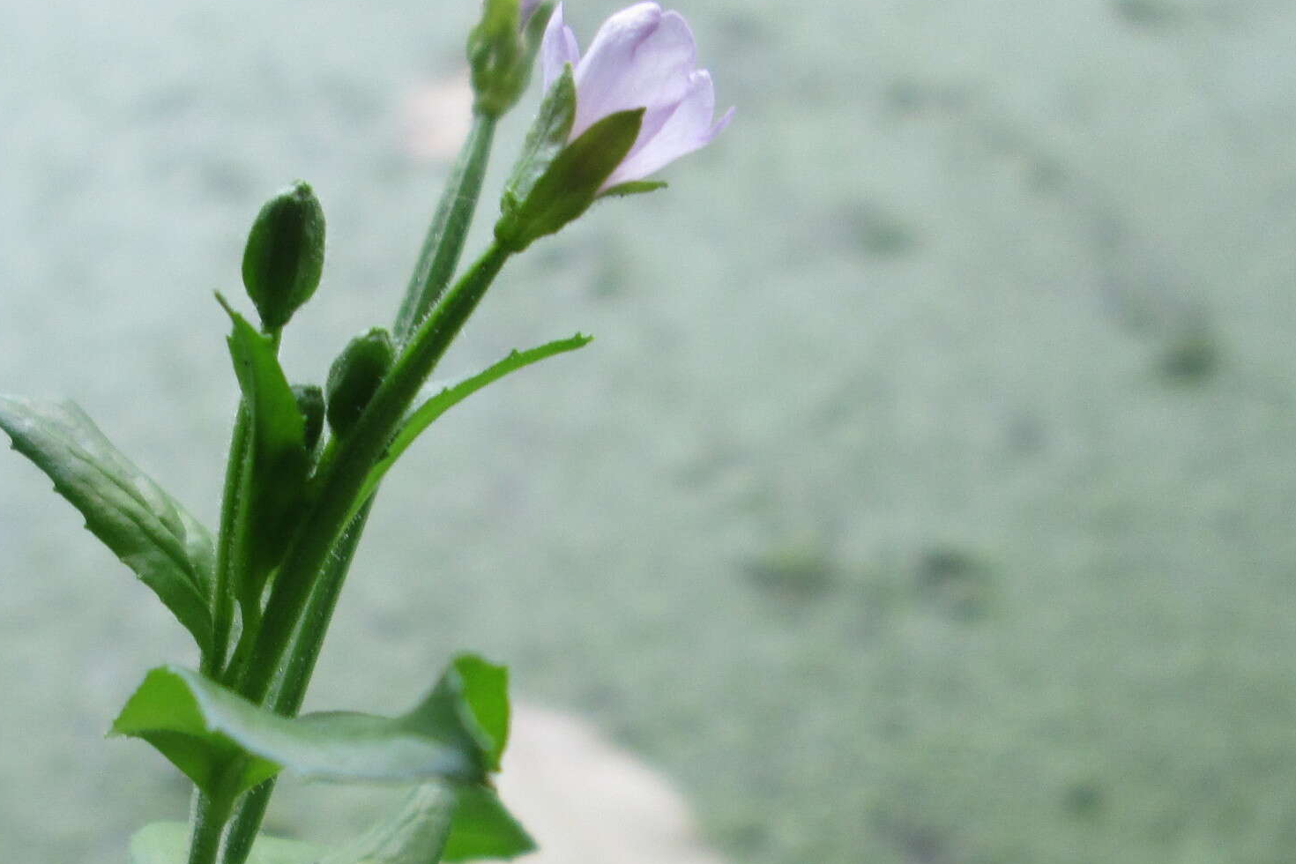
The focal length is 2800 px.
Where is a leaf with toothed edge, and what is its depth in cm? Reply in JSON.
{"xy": [322, 738], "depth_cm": 11.2}
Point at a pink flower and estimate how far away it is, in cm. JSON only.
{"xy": [639, 82], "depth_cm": 12.6}
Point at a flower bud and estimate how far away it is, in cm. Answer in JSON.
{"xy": [510, 24], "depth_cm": 13.2}
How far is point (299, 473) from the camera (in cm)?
12.5
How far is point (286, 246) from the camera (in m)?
0.125
